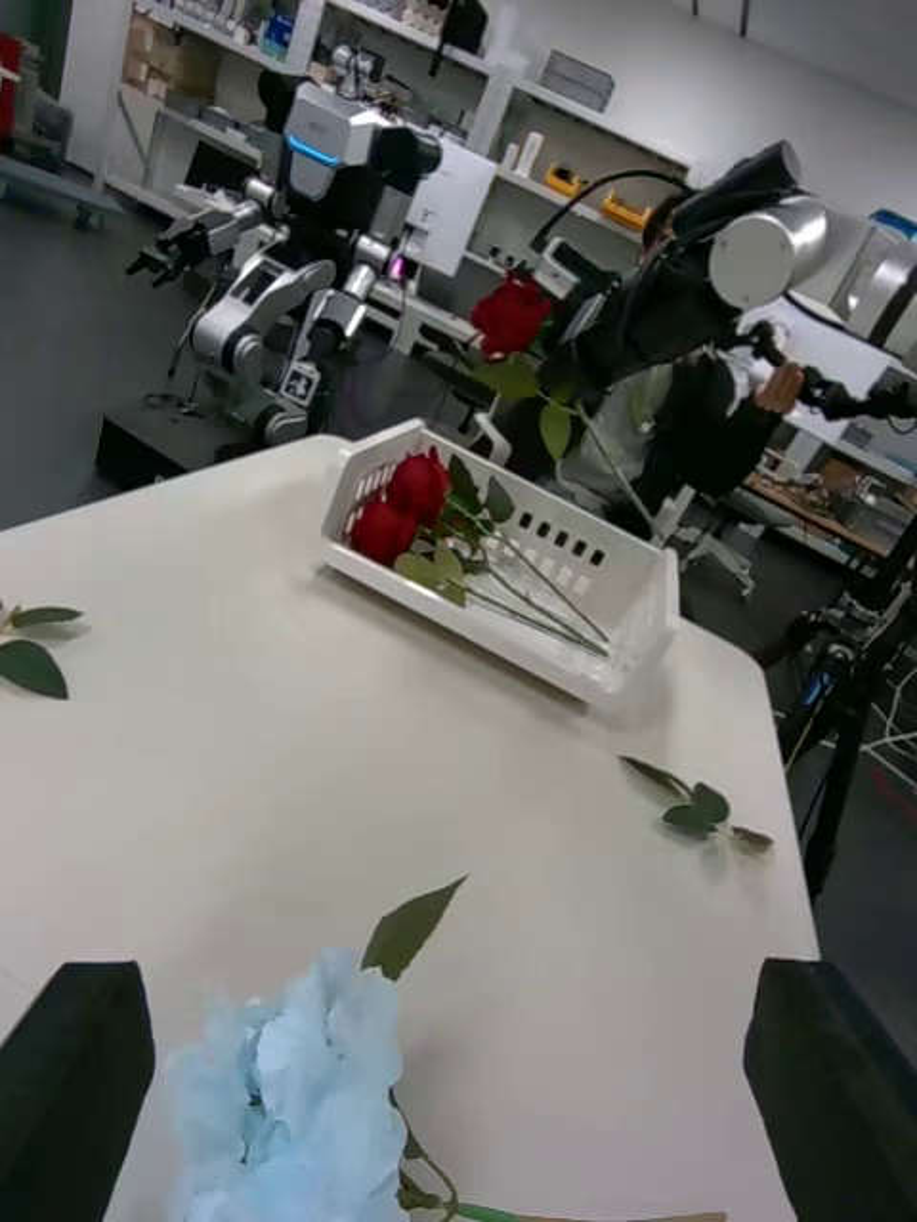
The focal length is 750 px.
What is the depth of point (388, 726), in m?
0.60
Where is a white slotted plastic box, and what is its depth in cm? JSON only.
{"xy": [597, 682], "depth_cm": 71.5}
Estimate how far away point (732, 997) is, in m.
0.50
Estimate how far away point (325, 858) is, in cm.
45.9
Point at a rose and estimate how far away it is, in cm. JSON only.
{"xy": [509, 314], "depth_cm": 71.5}
